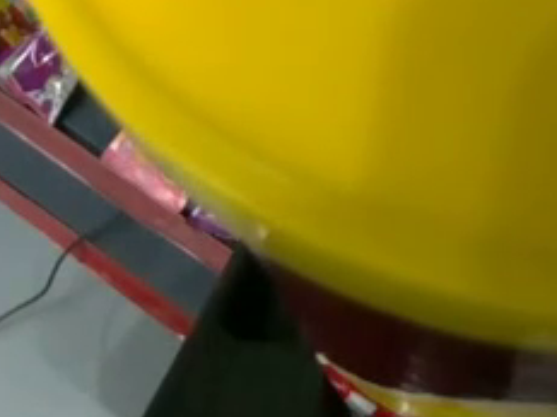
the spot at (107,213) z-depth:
1.27 m
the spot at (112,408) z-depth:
1.25 m
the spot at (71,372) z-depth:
1.29 m
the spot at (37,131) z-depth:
0.91 m
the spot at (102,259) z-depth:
1.25 m
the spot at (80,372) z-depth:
1.29 m
